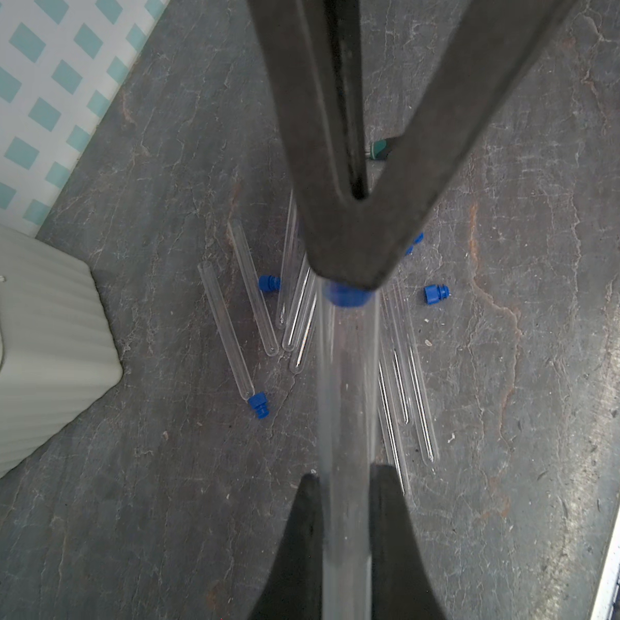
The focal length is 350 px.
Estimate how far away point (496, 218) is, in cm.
31.7
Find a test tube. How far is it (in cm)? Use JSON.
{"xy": [243, 254], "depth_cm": 38.0}
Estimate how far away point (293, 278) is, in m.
0.355
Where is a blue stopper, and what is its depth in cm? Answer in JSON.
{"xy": [257, 401], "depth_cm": 31.8}
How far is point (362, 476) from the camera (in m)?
0.093
